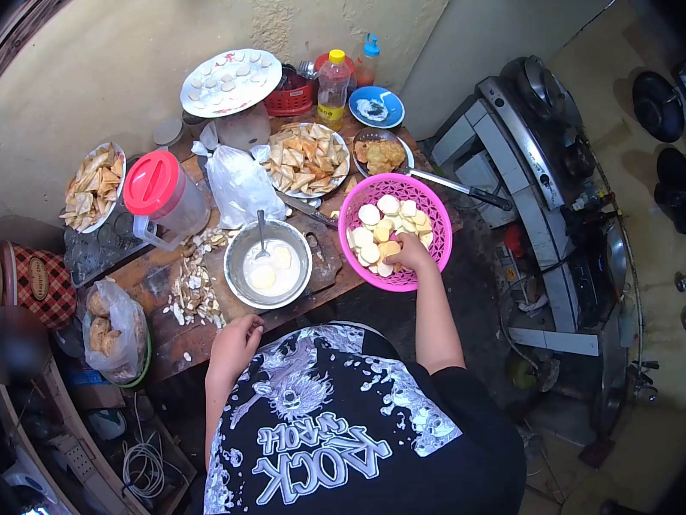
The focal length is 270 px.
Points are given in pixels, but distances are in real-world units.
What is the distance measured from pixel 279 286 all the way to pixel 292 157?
0.962ft

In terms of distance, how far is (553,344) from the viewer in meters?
1.185

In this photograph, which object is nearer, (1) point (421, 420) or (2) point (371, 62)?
(1) point (421, 420)

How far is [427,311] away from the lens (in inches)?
17.96

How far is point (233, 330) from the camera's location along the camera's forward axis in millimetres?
414

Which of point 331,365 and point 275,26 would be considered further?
point 275,26

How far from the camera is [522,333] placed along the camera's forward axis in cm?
147.2

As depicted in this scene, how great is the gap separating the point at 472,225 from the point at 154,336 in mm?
1713

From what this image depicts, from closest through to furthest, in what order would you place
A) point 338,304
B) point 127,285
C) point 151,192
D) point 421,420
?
point 421,420, point 151,192, point 127,285, point 338,304

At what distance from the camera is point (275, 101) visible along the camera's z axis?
60.0 cm

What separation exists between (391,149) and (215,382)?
2.019 ft

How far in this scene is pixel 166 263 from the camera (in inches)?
22.50

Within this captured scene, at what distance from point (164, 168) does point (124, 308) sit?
1.006 feet

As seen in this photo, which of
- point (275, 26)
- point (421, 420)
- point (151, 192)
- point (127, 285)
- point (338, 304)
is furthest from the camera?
point (338, 304)

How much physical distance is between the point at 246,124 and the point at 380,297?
1.115 meters

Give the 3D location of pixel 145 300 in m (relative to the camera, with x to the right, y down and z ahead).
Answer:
(-0.516, 0.112, 0.544)

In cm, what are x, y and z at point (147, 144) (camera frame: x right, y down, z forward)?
(-57.5, -33.8, 56.8)

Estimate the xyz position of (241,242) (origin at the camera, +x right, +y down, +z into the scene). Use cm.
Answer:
(-21.4, -3.1, 53.1)

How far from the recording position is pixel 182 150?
567mm

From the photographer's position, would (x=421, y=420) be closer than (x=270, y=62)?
Yes

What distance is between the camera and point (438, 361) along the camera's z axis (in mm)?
386

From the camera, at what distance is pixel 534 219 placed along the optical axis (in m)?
1.045

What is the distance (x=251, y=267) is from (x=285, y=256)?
8.1 cm
